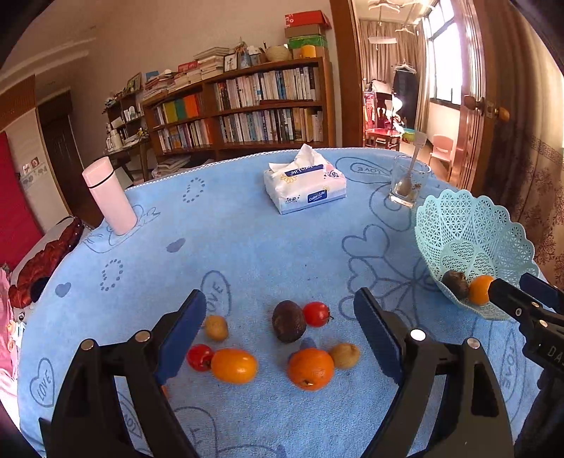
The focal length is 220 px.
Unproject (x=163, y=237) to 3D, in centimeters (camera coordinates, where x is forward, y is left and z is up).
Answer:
(33.5, 20.0, -0.9)

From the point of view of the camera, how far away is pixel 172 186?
1.491 feet

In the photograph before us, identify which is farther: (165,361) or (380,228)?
(380,228)

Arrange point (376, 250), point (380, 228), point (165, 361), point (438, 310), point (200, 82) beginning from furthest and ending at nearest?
point (200, 82) → point (380, 228) → point (376, 250) → point (438, 310) → point (165, 361)

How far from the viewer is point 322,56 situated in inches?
32.62

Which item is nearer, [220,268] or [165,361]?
[165,361]

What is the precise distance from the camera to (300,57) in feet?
2.965

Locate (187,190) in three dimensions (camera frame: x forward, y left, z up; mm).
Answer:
(441, 203, 93)

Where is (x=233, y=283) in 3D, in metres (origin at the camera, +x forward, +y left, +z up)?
(0.257, 0.057, -0.063)

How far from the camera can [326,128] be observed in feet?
3.593

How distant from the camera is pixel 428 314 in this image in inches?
7.39

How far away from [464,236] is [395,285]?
16.3 centimetres

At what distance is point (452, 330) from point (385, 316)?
18.1 centimetres

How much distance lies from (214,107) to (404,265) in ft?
5.102

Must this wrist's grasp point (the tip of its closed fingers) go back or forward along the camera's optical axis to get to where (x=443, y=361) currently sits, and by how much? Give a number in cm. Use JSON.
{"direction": "back", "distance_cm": 7.8}

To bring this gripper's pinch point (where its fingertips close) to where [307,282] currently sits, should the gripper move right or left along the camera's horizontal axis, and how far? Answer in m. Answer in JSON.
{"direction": "right", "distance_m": 0.033}

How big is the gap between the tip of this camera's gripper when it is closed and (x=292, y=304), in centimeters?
7.4

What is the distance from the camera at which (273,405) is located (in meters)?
0.146

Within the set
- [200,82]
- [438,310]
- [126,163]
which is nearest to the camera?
[438,310]

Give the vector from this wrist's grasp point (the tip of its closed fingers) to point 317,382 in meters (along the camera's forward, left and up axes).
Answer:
(0.009, -0.030, -0.084)

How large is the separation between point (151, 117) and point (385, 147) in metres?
2.668

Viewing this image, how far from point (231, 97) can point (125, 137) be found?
1594 millimetres

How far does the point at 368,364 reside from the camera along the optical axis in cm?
16.5

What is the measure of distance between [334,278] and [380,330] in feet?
0.562

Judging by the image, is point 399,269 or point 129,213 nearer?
point 399,269

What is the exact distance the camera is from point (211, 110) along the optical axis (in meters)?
1.324

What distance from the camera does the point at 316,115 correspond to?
3.605ft
